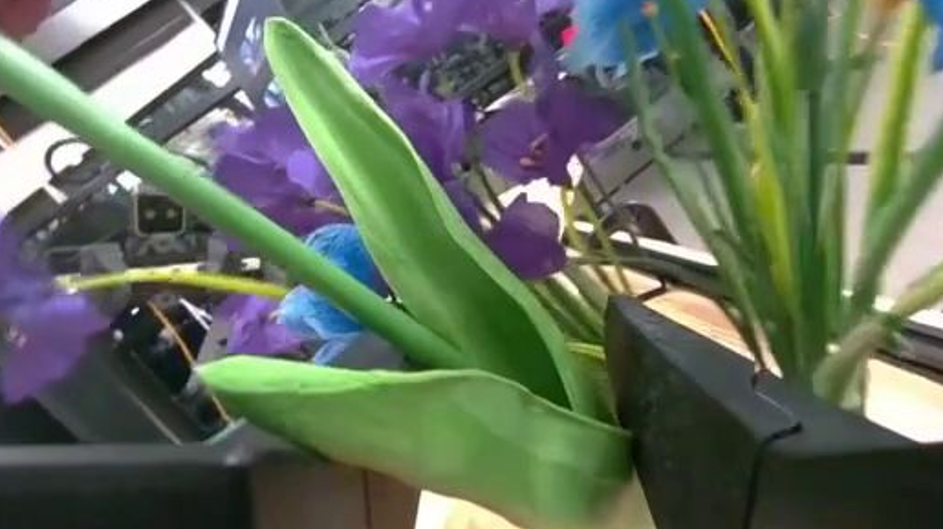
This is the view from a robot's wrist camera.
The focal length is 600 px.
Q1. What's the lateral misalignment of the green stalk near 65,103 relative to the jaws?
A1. For the green stalk near 65,103: 3 inches left.

